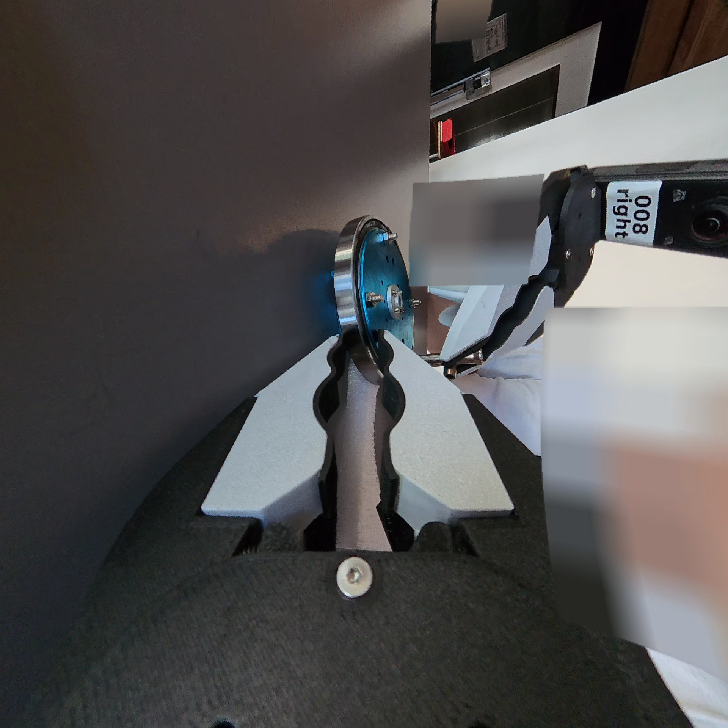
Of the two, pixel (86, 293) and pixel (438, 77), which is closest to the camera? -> Pixel (86, 293)
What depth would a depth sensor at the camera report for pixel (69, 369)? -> ~6.4 cm
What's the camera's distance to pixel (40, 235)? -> ~6.2 cm
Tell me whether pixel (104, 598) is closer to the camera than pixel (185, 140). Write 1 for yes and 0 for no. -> 1
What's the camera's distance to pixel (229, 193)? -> ~10.7 cm
